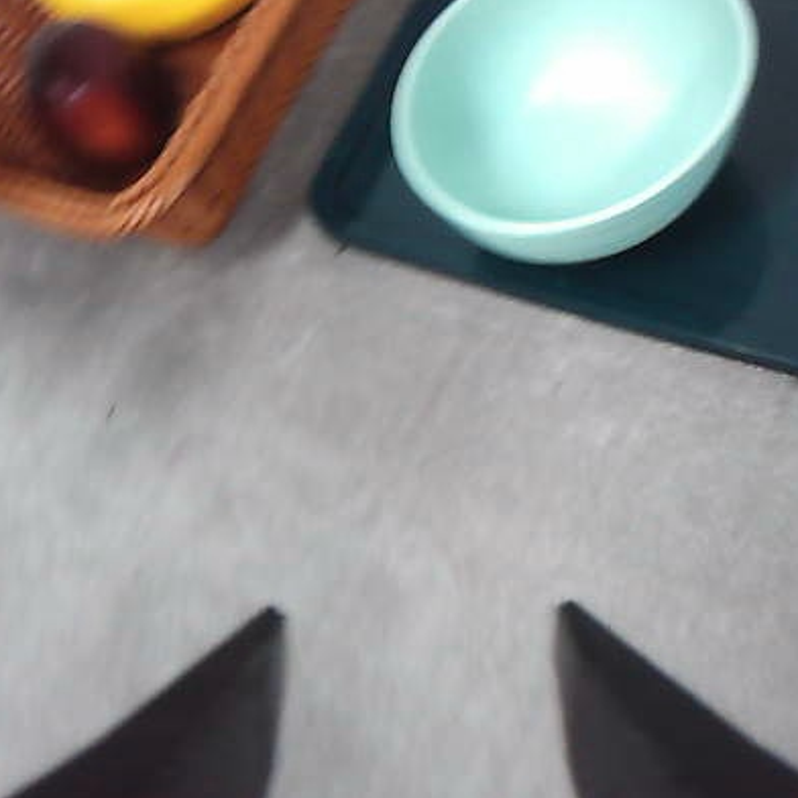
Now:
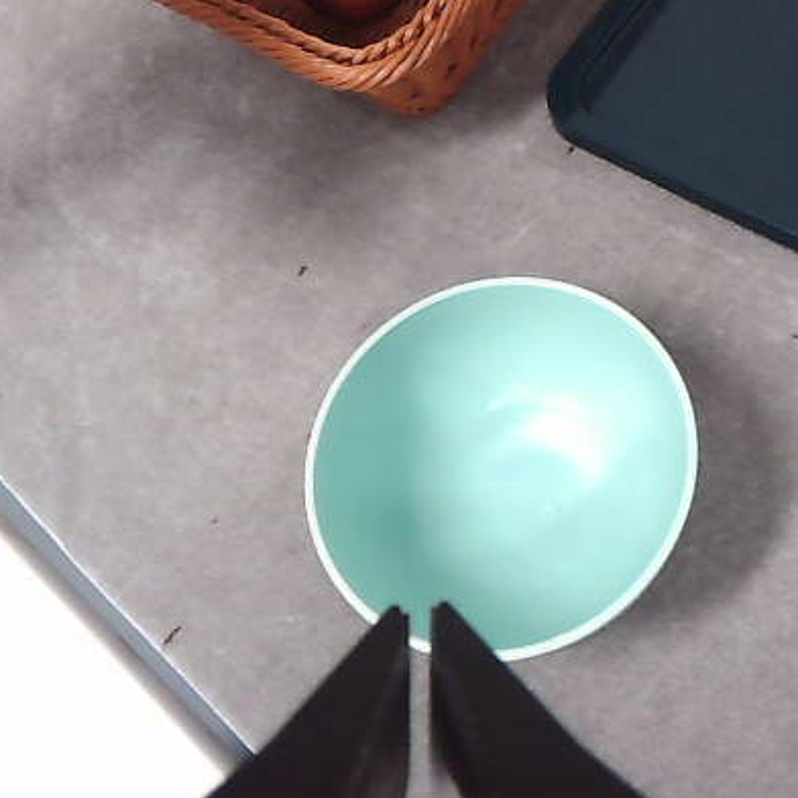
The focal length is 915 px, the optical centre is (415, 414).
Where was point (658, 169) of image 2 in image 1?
[414, 257]
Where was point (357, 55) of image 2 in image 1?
[108, 207]
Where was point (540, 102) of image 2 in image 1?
[307, 213]
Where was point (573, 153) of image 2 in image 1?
[343, 254]
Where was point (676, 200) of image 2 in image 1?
[437, 281]
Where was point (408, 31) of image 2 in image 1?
[151, 177]
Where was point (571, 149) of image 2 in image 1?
[340, 250]
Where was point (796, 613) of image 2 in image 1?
hidden
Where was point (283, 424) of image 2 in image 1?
[111, 568]
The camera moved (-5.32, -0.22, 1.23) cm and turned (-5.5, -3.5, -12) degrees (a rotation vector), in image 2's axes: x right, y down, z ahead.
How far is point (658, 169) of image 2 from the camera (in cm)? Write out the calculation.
Same point in image 1: (414, 257)
Lens distortion: small
Corrected for the turn = (414, 257) rotated by (5.5, 3.5, 12) degrees = (513, 174)
Disparity in x = 513 - 658 = -145 px
Pixels from centre = 513 - 415 = 98 px
Depth = (focal length × move right - pixels from centre × move ahead) / disparity = (915 × (-5.32) - 98 × 1.23) / (-145) = (-4867.8 - 120.54) / (-145) = -4988.34 / (-145) = 34.4 cm
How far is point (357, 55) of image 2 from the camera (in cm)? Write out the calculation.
Same point in image 1: (108, 207)
Lens distortion: small
Corrected for the turn = (108, 207) rotated by (5.5, 3.5, 12) degrees = (220, 62)
Disparity in x = 220 - 357 = -137 px
Pixels from centre = 220 - 415 = -195 px
Depth = (focal length × move right - pixels from centre × move ahead) / disparity = (915 × (-5.32) - (-195) × 1.23) / (-137) = (-4867.8 - (-239.85)) / (-137) = -4627.95 / (-137) = 33.8 cm
